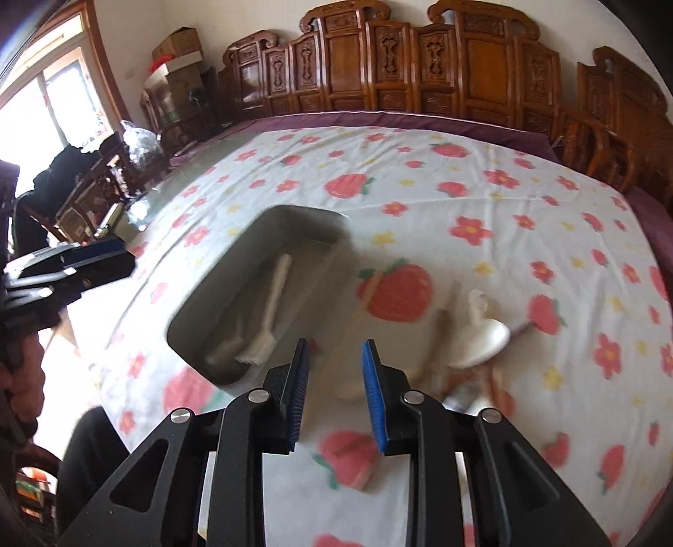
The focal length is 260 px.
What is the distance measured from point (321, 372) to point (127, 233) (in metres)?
0.656

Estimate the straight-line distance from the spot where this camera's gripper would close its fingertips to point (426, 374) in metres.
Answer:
0.114

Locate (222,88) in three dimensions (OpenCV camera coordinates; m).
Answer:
(-0.832, -1.448, 1.378)

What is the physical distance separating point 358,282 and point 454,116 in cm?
111.6

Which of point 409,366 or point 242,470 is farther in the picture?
point 409,366

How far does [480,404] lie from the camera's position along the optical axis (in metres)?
0.162

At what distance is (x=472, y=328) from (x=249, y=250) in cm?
25.9

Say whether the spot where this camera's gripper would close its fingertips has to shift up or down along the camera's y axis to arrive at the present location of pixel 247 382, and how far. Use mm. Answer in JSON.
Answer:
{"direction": "down", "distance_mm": 35}

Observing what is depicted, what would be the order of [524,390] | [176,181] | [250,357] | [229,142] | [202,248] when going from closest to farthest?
[524,390] → [250,357] → [202,248] → [176,181] → [229,142]

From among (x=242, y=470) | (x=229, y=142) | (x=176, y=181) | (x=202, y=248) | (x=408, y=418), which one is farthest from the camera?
(x=229, y=142)

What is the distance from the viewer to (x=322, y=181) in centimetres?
42.9

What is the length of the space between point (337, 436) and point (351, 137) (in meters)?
0.601

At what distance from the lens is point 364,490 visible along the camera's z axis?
0.151m

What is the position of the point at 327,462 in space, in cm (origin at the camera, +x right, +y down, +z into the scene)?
(-0.6, 14.1, 17.1)

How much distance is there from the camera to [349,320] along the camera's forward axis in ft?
0.822

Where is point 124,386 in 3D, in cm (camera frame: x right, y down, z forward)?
(-27.8, 13.5, 23.8)

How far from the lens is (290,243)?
33.5cm

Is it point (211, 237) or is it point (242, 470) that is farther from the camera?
point (211, 237)

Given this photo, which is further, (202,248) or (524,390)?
(202,248)

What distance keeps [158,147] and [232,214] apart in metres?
1.634

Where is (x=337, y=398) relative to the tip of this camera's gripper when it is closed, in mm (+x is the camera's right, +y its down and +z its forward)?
(1, 60, 75)

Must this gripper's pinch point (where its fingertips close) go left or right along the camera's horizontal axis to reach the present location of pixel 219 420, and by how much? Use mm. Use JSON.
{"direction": "left", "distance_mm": 37}

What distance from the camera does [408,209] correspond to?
341 mm

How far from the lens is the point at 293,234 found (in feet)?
1.104

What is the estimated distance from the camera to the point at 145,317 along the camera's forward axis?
30.6 cm

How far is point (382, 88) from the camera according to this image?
979 millimetres

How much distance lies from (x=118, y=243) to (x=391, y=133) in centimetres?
59.4
